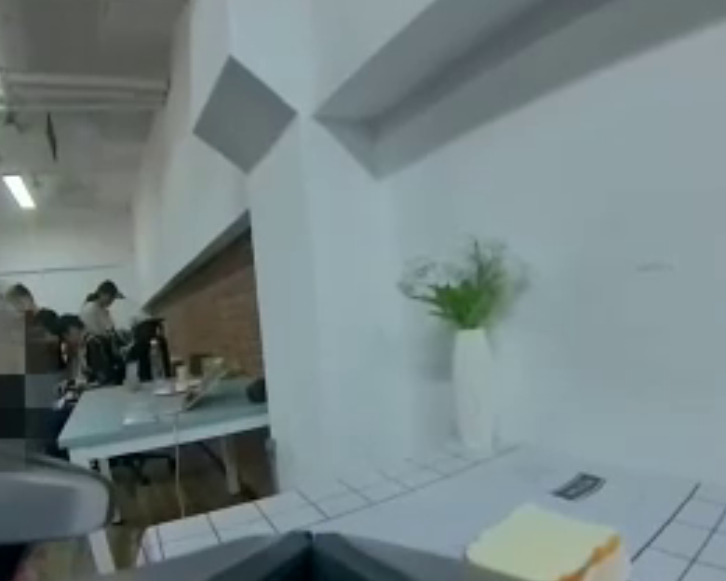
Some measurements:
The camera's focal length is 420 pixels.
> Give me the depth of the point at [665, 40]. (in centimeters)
45.6 centimeters.
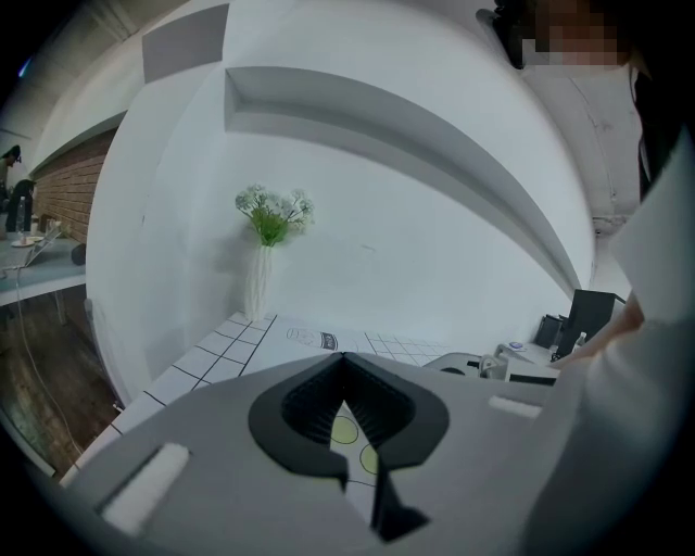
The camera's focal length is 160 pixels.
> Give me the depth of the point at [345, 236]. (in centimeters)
49.8 centimeters.
